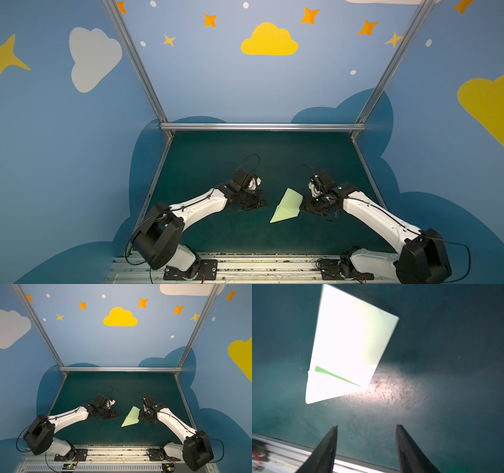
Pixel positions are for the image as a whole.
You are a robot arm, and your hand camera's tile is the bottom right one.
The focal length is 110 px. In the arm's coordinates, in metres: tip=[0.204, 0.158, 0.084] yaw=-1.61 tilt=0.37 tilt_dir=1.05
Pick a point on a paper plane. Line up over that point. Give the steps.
Paper plane: at (347, 349)
Spot straight below the gripper: (378, 392)
Gap right in the image ≈ -0.046 m
Gap up in the image ≈ 0.060 m
Image right, in the arm's axes = (cos(yaw), sin(yaw)) = (cos(-1.61), sin(-1.61)) = (-0.039, -0.999)
Image up, in the arm's axes = (-sin(yaw), cos(yaw)) = (0.999, -0.039)
Move = gap right × image right + gap up × image up = -0.046 × (-0.039, -0.999) + 0.060 × (0.999, -0.039) = (0.062, 0.044) m
Goal = tip + move = (0.204, 0.158) + (0.062, 0.044) = (0.266, 0.202) m
Length of the move = √(0.062² + 0.044²) = 0.076 m
Lined up already (within 0.02 m)? 0.076 ≥ 0.02, so no
